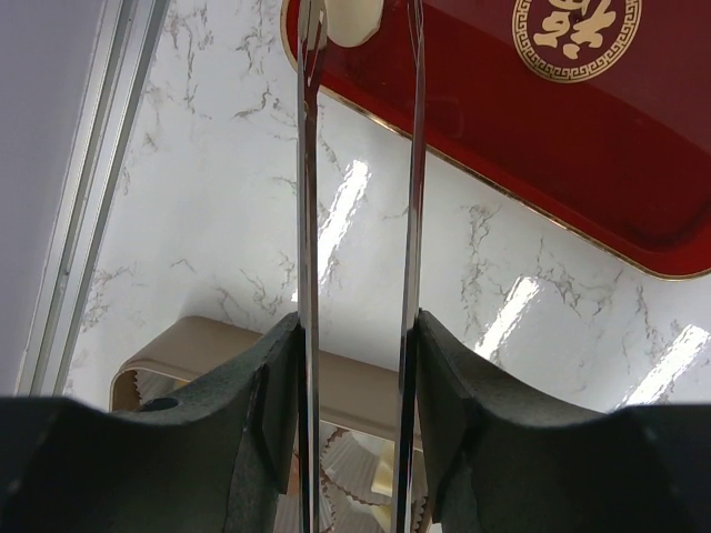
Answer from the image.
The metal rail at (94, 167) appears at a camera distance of 0.265 m.
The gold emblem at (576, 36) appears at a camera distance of 0.198 m.
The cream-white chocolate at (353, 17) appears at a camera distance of 0.194 m.
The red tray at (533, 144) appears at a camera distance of 0.214 m.
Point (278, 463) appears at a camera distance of 0.099 m.
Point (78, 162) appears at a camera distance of 0.282 m.
